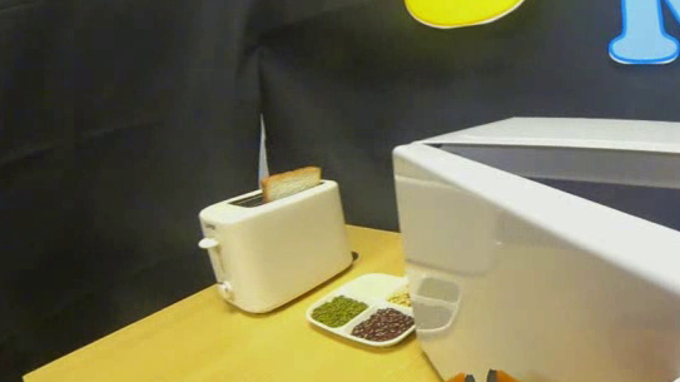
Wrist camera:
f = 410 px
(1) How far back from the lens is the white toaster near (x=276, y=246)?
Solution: 53.3 cm.
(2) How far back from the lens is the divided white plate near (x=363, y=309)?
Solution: 49.3 cm.
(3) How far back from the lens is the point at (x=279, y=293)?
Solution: 54.2 cm.
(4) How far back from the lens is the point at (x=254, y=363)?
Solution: 42.4 cm.
